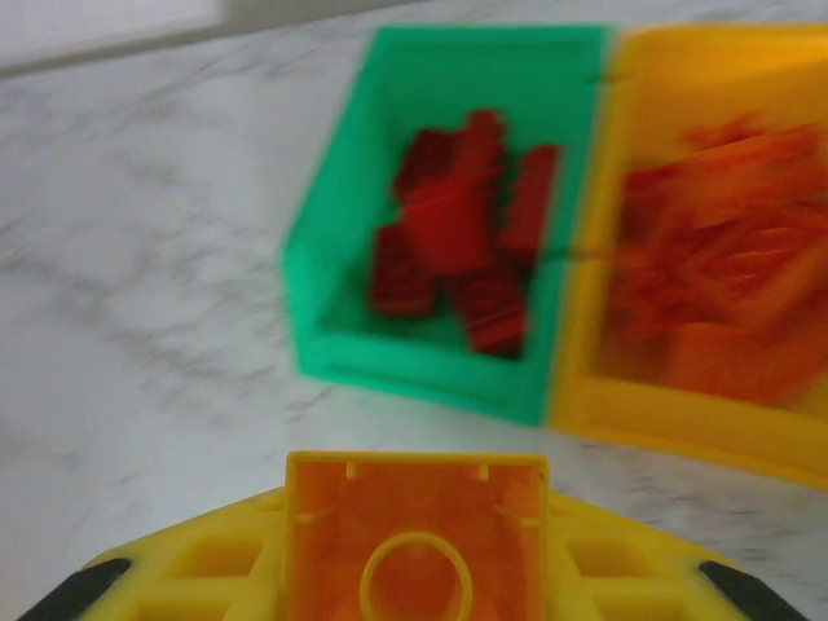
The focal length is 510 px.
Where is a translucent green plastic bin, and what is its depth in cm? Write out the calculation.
Pixel: (427, 76)
Endpoints: (404, 393), (466, 27)
Size in pixels = √((466 − 404)² + (393 − 27)²) = 371 px
Actual size ≈ 18.3 cm
Distance from the camera = focal length × actual size ÷ size in pixels = 510 × 18.3 ÷ 371 = 25.2 cm
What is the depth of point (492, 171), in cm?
27.1
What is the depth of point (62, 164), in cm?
40.4
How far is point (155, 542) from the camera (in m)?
0.068
